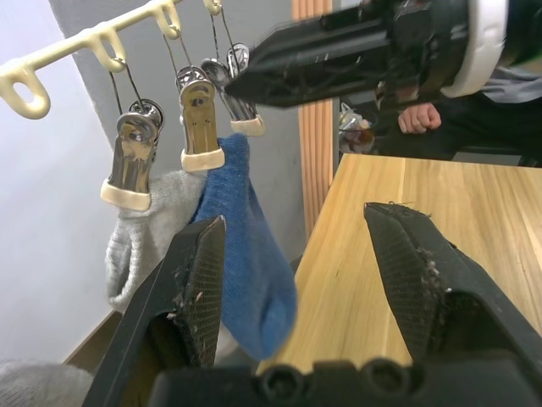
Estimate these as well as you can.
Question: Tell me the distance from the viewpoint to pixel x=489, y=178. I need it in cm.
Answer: Pixel x=489, y=178 sits about 46.2 centimetres away.

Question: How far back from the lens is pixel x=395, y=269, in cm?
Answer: Close to 8.4 centimetres.

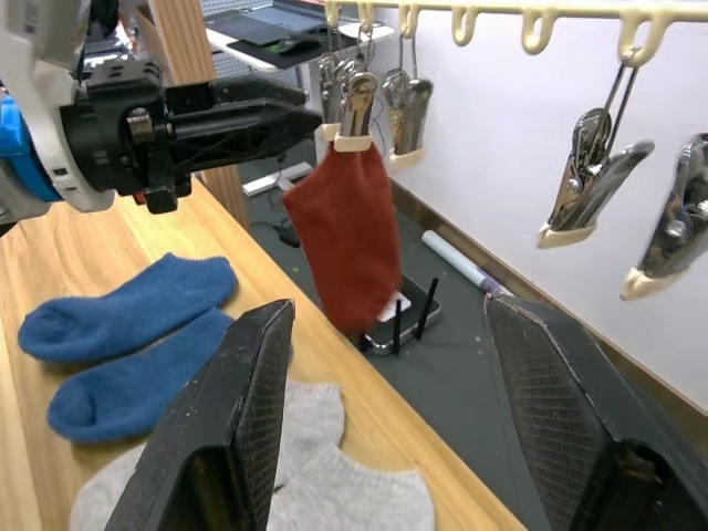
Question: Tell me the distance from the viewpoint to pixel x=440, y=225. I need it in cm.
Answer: Pixel x=440, y=225 sits about 135.3 centimetres away.

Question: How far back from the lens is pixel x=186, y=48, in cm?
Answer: Close to 49.0 centimetres.

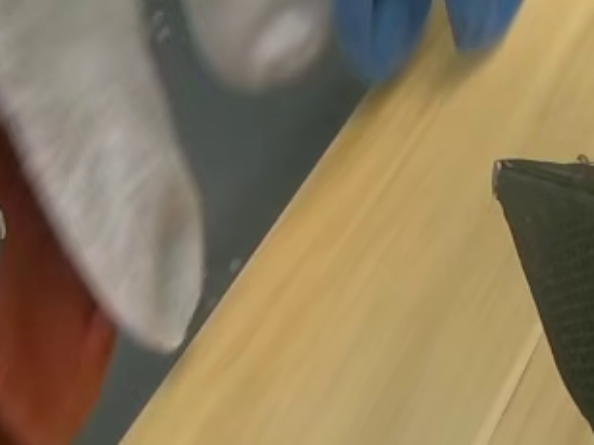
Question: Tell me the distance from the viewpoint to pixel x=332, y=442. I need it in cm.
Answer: Pixel x=332, y=442 sits about 26.3 centimetres away.

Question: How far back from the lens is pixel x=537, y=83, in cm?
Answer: Close to 33.2 centimetres.

